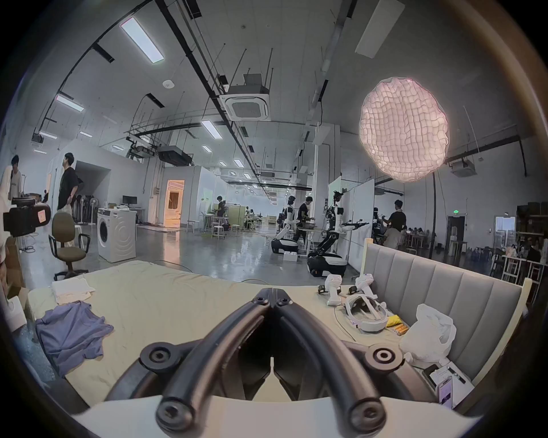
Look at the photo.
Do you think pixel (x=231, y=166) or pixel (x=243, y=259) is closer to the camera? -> pixel (x=243, y=259)
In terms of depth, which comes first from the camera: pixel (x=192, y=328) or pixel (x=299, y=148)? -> pixel (x=192, y=328)
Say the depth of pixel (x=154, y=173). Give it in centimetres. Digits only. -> 610
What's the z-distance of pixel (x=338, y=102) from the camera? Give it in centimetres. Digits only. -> 441
